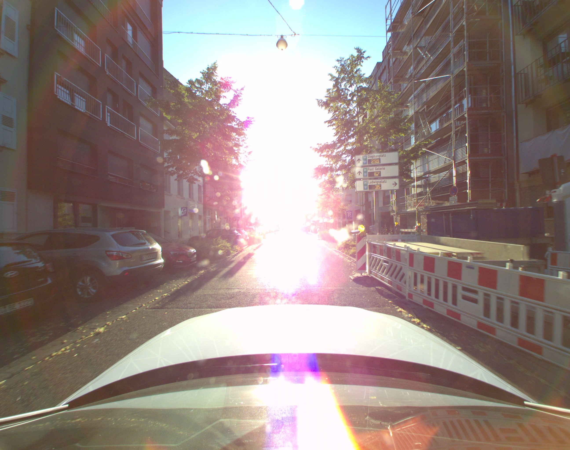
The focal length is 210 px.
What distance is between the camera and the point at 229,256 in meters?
10.9

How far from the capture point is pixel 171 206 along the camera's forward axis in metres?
18.4

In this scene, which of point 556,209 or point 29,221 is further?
point 29,221

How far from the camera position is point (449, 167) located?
11027mm

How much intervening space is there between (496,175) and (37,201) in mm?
20107

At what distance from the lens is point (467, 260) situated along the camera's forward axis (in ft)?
11.4

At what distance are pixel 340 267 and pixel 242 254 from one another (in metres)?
6.24

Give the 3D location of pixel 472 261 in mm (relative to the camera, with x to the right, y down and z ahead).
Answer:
(2988, 604, 3475)

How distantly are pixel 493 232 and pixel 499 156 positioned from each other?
5.66m

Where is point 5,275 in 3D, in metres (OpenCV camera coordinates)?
(-4.02, 0.72, 3.02)

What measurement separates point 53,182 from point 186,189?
12.1 meters

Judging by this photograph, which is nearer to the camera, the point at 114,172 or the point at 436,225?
the point at 436,225

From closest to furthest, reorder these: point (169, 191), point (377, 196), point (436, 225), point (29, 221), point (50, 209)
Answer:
point (436, 225) < point (29, 221) < point (50, 209) < point (169, 191) < point (377, 196)

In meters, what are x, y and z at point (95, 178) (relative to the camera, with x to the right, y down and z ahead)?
(-10.04, -2.33, 11.07)

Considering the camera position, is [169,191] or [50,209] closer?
[50,209]

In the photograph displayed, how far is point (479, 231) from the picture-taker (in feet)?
19.6

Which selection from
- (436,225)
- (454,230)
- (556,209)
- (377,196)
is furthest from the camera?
(377,196)

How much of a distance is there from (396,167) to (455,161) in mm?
3267

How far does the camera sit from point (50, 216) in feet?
30.1

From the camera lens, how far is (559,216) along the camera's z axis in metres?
4.38

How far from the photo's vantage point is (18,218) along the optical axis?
8064mm

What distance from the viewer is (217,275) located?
701 cm

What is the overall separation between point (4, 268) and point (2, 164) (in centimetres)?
821
